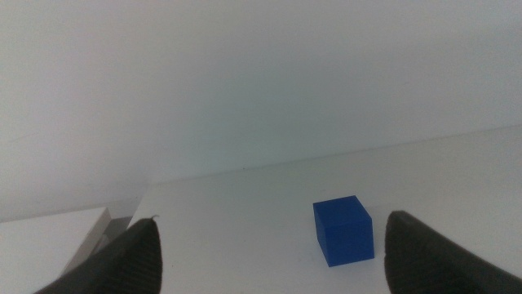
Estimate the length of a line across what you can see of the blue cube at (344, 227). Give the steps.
Real span: about 6.9 cm
Edges: (338, 198), (351, 262)
Span in the image = sqrt((351 - 338)^2 + (262 - 198)^2) = 65 px
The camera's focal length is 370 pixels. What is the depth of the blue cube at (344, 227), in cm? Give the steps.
Distance from the camera = focal length * real span / span in the image = 370 * 6.9 / 65 = 39.3 cm
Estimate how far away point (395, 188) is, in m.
0.519
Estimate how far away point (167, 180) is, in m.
0.660
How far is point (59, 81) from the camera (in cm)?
58.6
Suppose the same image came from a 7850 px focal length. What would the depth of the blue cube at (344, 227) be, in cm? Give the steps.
Distance from the camera = focal length * real span / span in the image = 7850 * 6.9 / 65 = 833.3 cm
